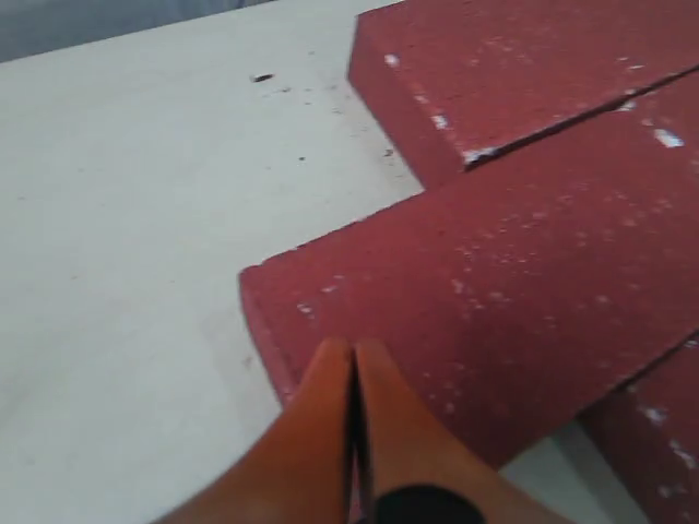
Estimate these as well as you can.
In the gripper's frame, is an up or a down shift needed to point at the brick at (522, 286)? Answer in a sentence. Shift down.
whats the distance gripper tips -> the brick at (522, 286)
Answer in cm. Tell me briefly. About 14.7 cm.
